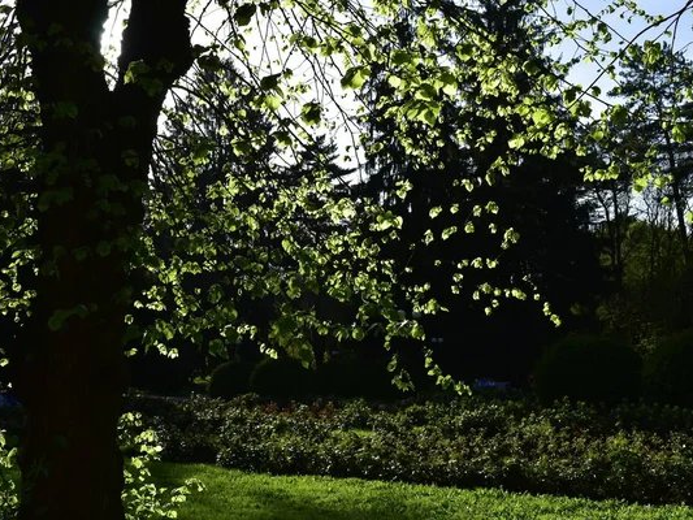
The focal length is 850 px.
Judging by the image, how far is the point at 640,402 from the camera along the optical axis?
1461 centimetres

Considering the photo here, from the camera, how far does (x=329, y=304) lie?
32650mm

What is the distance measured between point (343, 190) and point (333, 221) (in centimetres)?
23

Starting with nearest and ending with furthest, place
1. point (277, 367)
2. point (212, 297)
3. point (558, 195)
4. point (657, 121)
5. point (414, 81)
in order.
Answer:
1. point (414, 81)
2. point (212, 297)
3. point (657, 121)
4. point (277, 367)
5. point (558, 195)

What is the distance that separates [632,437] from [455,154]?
7.47 meters

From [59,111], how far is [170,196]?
9.76ft

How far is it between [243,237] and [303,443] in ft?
21.7

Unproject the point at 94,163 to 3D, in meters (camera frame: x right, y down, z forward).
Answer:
(-1.06, -0.41, 3.55)

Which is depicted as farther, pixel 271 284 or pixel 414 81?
pixel 271 284

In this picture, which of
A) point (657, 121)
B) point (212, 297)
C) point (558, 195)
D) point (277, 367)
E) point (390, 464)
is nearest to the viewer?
point (212, 297)

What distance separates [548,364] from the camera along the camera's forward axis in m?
16.6

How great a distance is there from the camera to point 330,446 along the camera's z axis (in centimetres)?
1131

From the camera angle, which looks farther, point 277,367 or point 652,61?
point 277,367

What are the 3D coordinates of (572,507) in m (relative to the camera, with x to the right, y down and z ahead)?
(2.21, 2.42, 8.34)

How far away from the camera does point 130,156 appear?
3923 millimetres

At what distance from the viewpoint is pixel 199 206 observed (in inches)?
303

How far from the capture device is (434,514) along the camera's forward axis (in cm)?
797

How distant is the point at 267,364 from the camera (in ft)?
72.4

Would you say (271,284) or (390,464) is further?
(390,464)

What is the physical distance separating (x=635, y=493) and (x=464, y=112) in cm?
516

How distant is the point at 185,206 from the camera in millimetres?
5614

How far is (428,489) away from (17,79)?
6.62 metres

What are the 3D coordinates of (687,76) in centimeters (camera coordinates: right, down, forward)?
(208, -112, 521)
